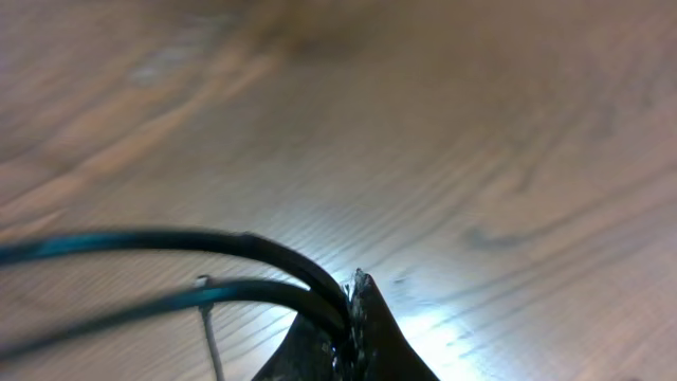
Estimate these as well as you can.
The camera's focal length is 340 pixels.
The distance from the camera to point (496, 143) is 26.1 cm.
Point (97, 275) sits 25.9 cm from the camera.
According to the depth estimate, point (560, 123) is 26.2 cm from the camera.
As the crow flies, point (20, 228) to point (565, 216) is 41.7 cm.
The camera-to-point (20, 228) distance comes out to 25.1 cm.
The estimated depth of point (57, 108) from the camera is 24.1 cm.
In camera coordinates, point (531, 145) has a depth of 26.3 cm.
